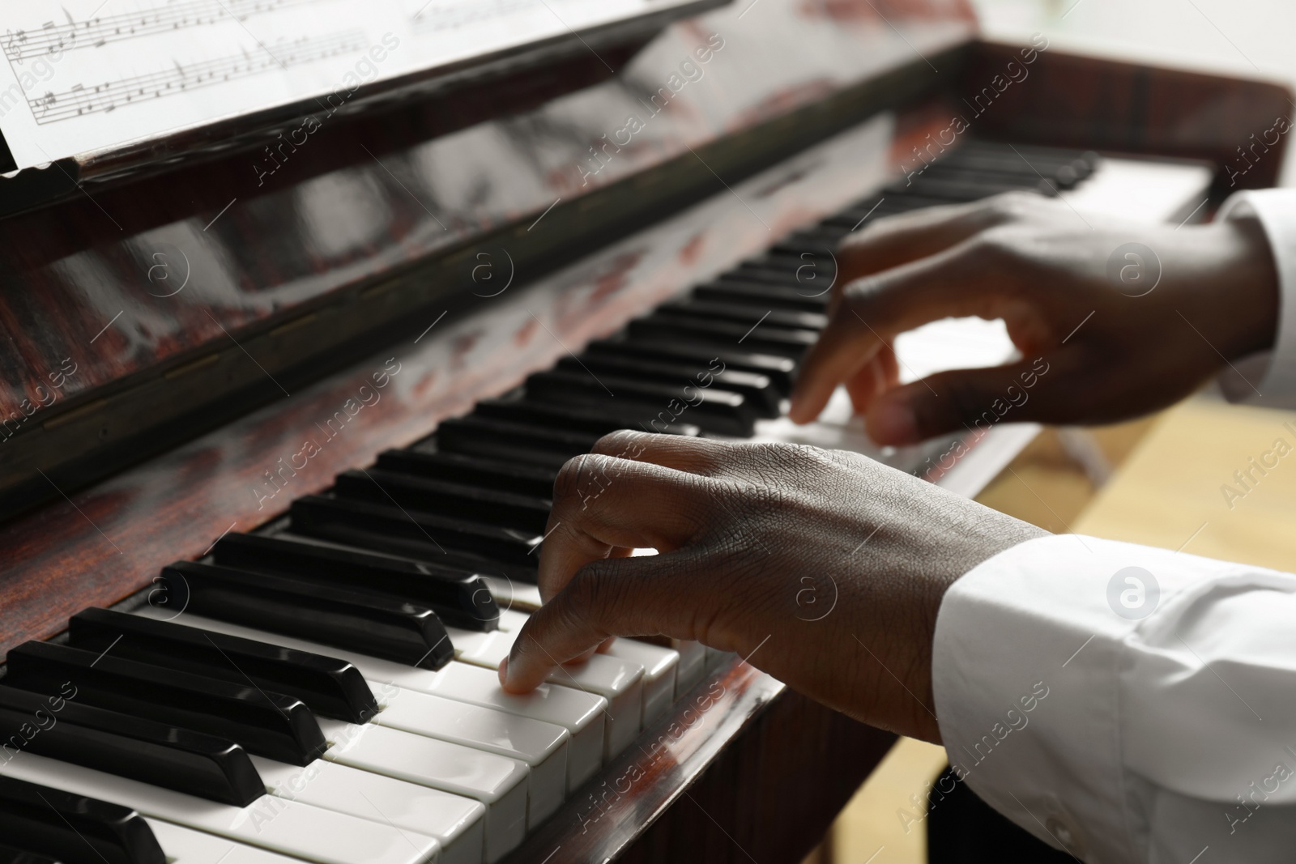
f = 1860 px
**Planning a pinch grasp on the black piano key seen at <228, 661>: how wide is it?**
1.2 cm

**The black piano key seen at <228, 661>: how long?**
9.2 cm

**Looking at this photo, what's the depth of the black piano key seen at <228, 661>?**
54.1 cm

